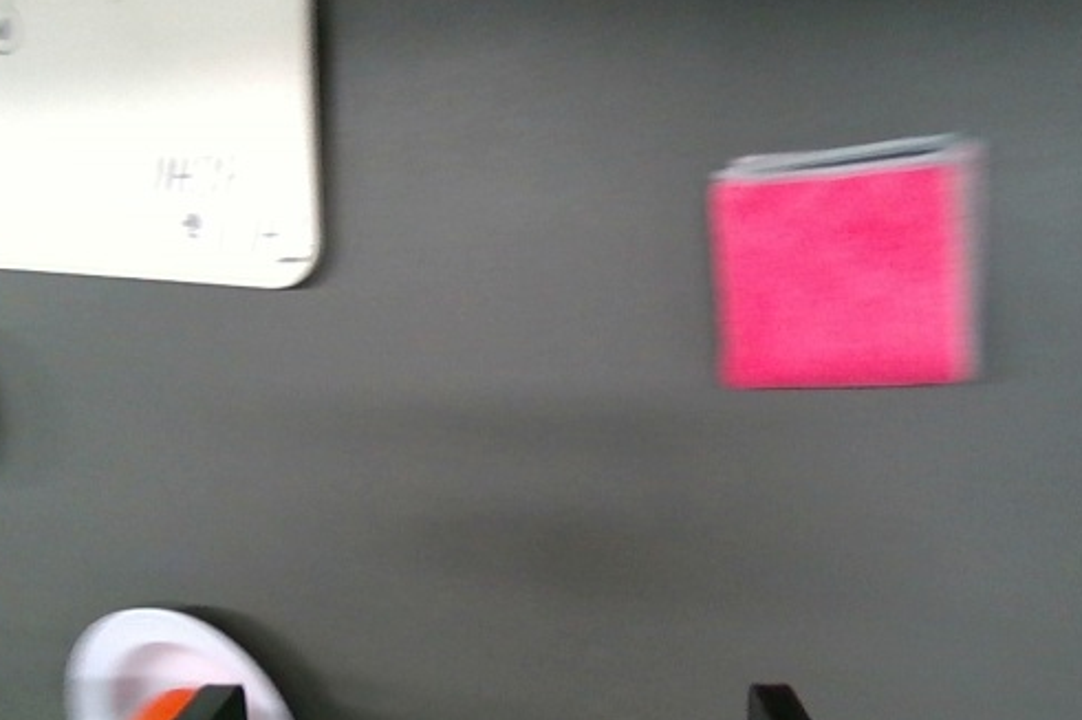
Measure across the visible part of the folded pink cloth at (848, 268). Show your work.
True size ≈ 12.0 cm
Opposite edges: (843, 150), (853, 385)
Size in the image = sqrt((853 - 843)^2 + (385 - 150)^2) = 235 px
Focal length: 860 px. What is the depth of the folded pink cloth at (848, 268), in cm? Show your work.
Depth = focal length * true size / size in the image = 860 * 12.0 / 235 = 43.9 cm
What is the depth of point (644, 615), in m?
0.529
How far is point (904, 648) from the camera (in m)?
0.478
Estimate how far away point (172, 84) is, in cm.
56.5
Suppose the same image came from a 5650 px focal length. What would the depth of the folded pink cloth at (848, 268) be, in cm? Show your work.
Depth = focal length * true size / size in the image = 5650 * 12.0 / 235 = 288.5 cm
